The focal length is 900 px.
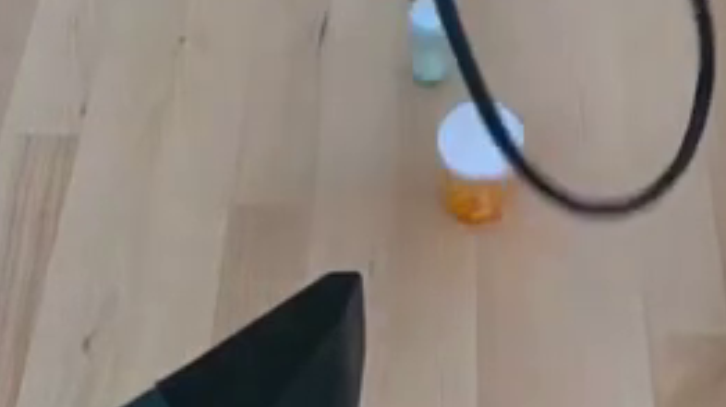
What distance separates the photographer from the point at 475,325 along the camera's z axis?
49.2 centimetres

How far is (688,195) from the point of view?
1.699ft

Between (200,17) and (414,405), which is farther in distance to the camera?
(200,17)

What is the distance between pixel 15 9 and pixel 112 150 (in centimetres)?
13.1

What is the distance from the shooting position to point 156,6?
0.60 m

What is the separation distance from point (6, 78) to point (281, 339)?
0.54 m

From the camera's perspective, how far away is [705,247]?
19.78 inches

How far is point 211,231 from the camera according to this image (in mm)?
525

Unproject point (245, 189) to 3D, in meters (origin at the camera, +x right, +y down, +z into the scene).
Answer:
(-0.066, -0.009, 0.536)

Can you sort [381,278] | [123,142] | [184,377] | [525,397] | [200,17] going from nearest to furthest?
[184,377]
[525,397]
[381,278]
[123,142]
[200,17]

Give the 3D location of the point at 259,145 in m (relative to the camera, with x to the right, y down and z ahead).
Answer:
(-0.060, -0.035, 0.548)

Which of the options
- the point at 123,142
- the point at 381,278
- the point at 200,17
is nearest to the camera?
the point at 381,278

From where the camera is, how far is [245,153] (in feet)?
1.79

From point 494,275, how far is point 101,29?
0.30 m

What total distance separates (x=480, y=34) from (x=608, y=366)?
9.00 inches

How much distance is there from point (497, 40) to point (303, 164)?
0.494 ft

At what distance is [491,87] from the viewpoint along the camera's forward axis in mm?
558

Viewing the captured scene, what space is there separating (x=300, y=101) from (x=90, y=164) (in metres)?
0.13

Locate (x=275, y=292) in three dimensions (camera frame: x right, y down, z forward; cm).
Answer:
(-4.6, 4.8, 50.7)

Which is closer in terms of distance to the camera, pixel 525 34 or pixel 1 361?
pixel 1 361

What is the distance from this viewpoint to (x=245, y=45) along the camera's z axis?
0.58 m

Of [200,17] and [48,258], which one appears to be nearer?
[48,258]

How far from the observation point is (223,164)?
1.785ft
